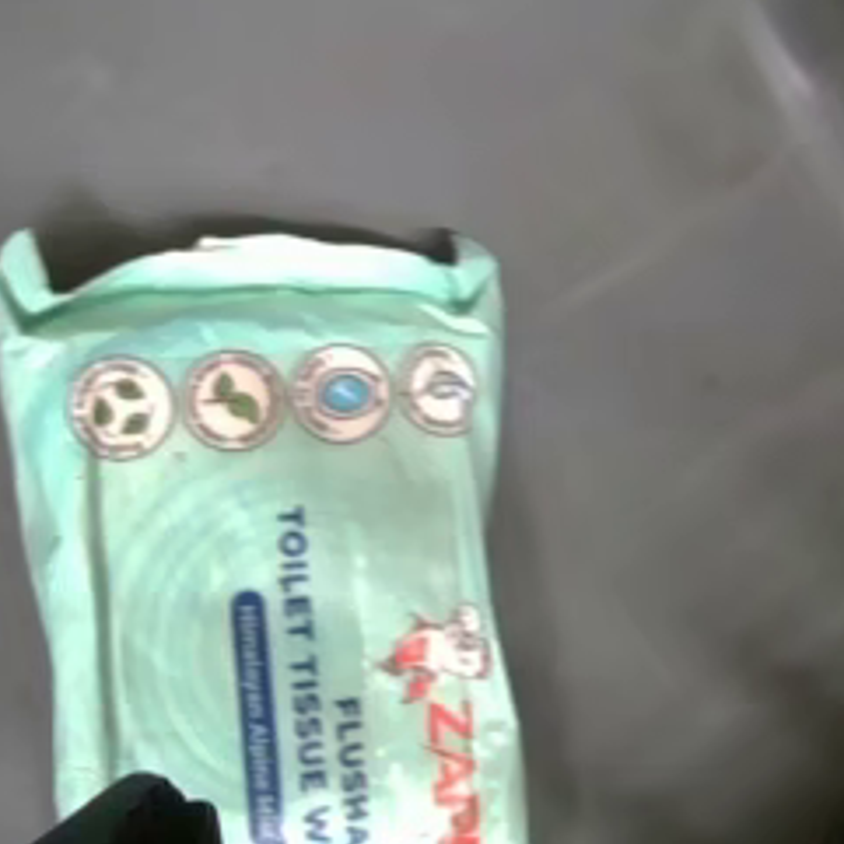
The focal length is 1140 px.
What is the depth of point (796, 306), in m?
0.20
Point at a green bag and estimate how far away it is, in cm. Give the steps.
Position in the image: (257, 383)
Endpoints: (50, 640), (487, 609)
Apparent size = √((487 − 50)² + (640 − 609)²) = 438 px
True size ≈ 6.1 cm
Depth = focal length × true size / apparent size = 1140 × 6.1 / 438 = 15.9 cm
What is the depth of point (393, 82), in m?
0.19
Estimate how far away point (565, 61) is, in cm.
19.2
